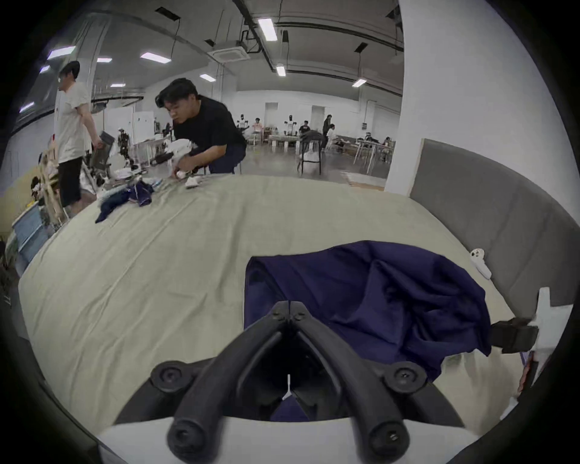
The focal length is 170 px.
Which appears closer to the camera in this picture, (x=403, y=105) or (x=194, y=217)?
(x=194, y=217)

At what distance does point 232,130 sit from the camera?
3.263ft

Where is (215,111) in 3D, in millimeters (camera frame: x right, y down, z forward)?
(-461, -742, 819)

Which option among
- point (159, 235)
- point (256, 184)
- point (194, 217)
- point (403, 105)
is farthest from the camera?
point (403, 105)

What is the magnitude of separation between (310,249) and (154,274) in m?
0.35

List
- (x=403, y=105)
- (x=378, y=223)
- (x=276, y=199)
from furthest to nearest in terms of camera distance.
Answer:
1. (x=403, y=105)
2. (x=276, y=199)
3. (x=378, y=223)

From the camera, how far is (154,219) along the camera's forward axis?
0.45m

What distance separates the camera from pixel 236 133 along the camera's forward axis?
42.66 inches

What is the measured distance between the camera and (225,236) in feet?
1.34

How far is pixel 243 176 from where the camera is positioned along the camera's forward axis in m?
0.86

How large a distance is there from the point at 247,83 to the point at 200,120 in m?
7.54

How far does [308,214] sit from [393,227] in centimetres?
30.0

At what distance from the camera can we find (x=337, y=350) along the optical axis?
0.221 feet

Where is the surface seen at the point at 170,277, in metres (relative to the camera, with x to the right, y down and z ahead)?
(-0.237, 0.088, 0.280)

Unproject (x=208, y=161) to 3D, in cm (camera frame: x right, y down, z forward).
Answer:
(-49.3, -42.7, 90.2)

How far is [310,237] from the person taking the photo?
0.43 m

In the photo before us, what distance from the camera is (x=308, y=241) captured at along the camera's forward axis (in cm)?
41.9

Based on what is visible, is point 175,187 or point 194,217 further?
point 175,187

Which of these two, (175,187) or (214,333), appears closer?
(214,333)

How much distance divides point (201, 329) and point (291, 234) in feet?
0.99

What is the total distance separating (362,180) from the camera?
2965mm

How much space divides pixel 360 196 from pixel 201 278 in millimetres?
730

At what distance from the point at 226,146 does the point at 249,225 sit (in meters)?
0.81
